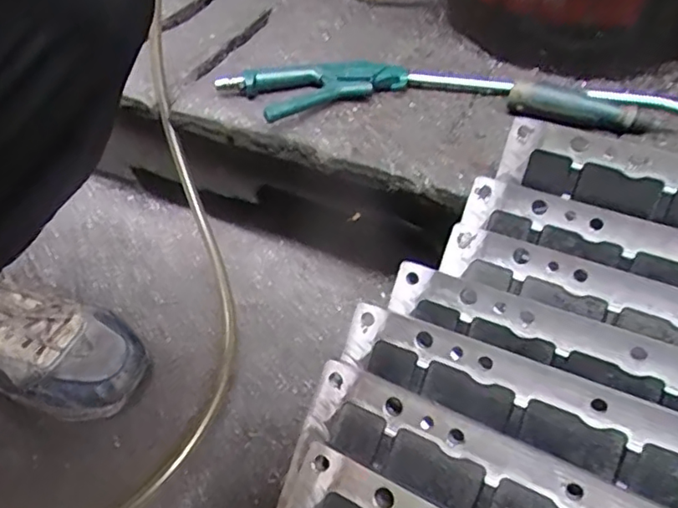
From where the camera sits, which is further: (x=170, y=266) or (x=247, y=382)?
(x=170, y=266)

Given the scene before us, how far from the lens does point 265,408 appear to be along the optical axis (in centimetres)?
52.9

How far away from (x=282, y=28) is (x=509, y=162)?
0.346m

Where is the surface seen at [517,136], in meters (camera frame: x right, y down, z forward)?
(0.127, -0.084, 0.439)

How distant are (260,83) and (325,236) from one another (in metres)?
0.159

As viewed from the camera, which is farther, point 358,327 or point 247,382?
point 247,382

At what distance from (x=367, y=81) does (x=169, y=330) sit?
30.0 cm

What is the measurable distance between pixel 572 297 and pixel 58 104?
30.4cm

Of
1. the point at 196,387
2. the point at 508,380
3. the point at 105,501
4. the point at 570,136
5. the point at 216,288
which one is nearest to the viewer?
the point at 508,380

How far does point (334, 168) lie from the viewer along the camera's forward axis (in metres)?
0.520

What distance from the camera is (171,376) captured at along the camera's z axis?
55.2 cm

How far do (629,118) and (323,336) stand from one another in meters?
0.319

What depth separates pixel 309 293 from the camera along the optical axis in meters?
0.619

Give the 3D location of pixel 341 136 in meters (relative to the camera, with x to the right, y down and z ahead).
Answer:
(0.002, -0.101, 0.521)

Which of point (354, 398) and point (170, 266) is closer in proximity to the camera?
point (354, 398)

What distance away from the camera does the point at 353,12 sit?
0.677m

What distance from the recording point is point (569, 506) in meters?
0.298

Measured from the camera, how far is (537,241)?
41.2 centimetres

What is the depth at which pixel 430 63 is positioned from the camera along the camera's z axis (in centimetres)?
59.2

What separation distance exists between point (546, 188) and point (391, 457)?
8.55 inches

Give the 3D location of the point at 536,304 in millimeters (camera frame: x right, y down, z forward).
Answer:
(119, 31, 373)

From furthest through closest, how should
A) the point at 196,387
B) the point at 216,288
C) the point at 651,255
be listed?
the point at 216,288 → the point at 196,387 → the point at 651,255

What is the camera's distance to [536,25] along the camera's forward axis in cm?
60.9
